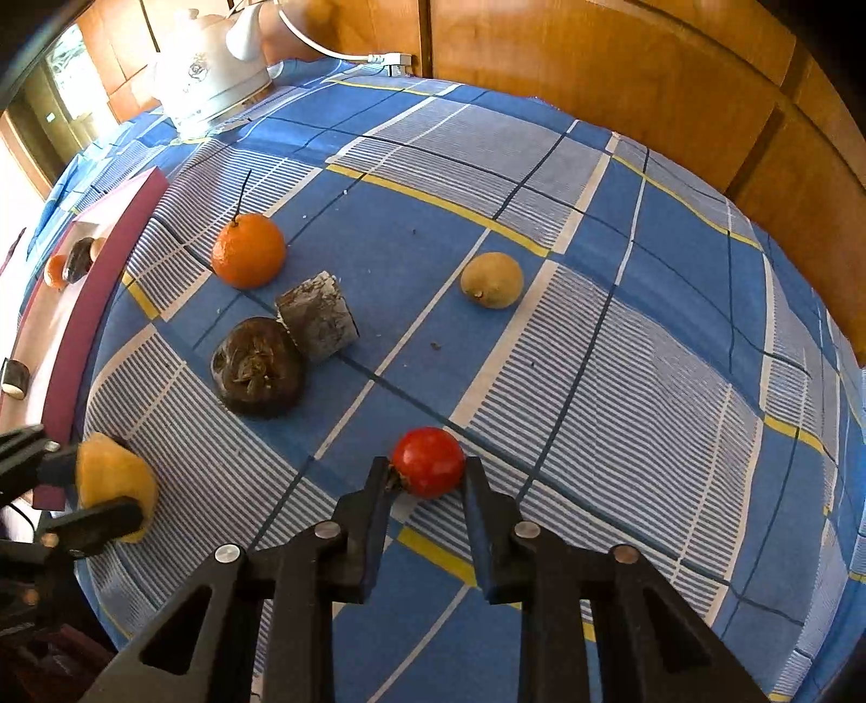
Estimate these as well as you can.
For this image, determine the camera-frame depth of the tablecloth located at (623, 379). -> About 139 mm
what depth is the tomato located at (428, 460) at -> About 108 mm
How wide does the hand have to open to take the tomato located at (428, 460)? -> About 24 mm
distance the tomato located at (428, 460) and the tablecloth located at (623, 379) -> About 102 mm
